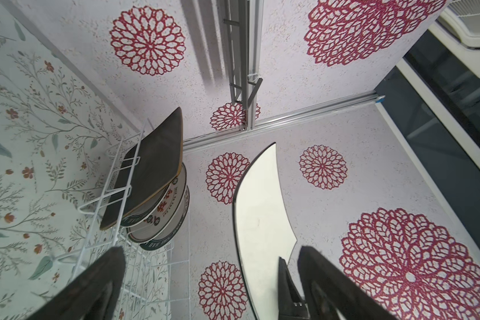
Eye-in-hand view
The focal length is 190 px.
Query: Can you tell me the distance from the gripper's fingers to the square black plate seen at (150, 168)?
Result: The distance separating the square black plate seen at (150, 168) from the fingertips is 279mm.
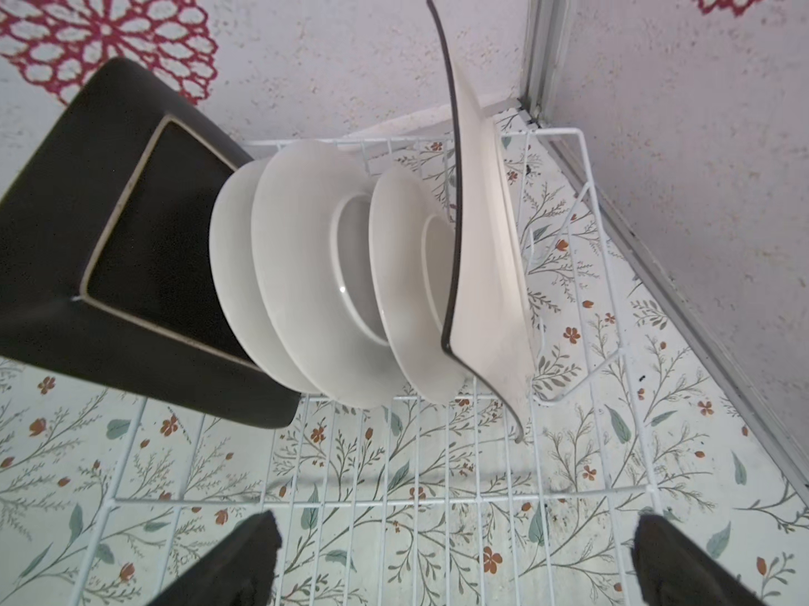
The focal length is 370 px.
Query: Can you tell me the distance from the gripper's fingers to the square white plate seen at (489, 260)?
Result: The distance separating the square white plate seen at (489, 260) from the fingertips is 108mm.
